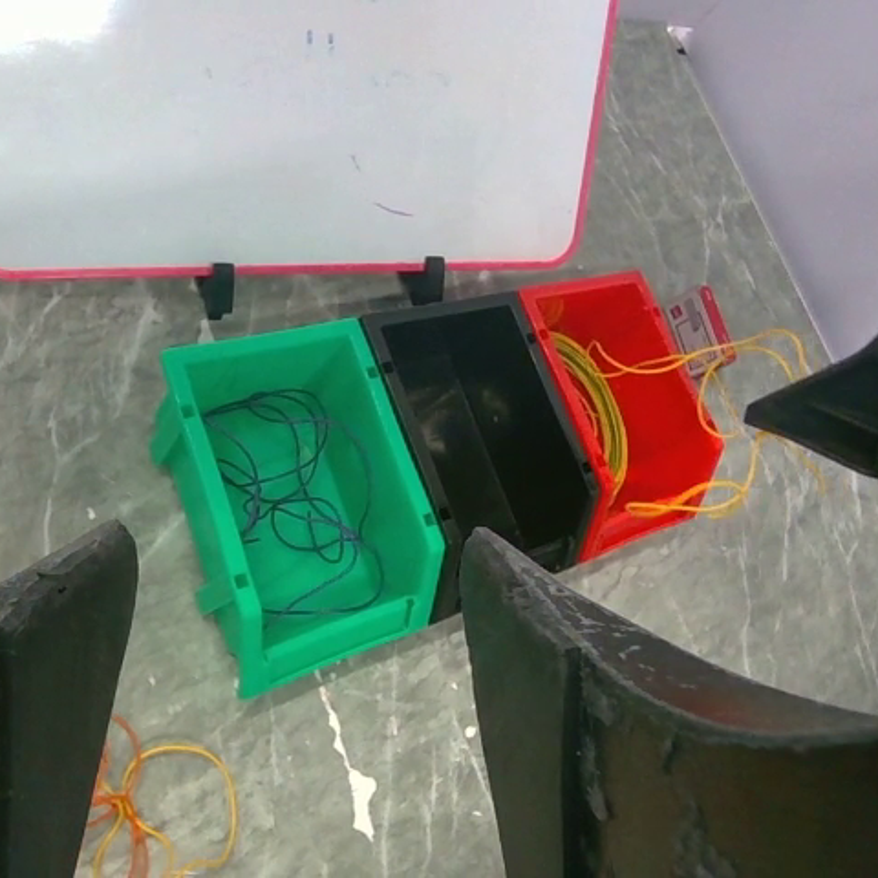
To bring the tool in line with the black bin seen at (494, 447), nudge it right.
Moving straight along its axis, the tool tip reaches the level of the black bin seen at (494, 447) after 26.8 cm.
